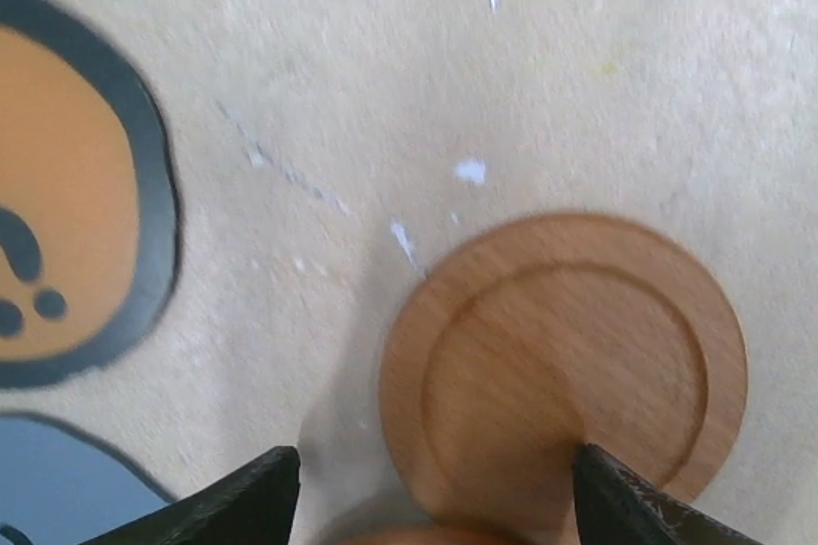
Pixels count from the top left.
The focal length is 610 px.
Query: Based on the image, should the gripper go right or left to line up with the black-rimmed orange coaster near (68, 188)?
Result: Left.
Query: Look at the blue-grey coaster near (48, 490): is the tan-orange wooden coaster near (561, 332) to its left or its right in the photo?
Result: Right.
Query: in the photo, does the blue-grey coaster near (48, 490) have to go down or up to get to the tan-orange wooden coaster near (561, 332)?
Result: Up.
Query: Which way does the black-rimmed orange coaster near (68, 188) have to go in the picture to reach the blue-grey coaster near (48, 490)? Up or down?
Result: Down.
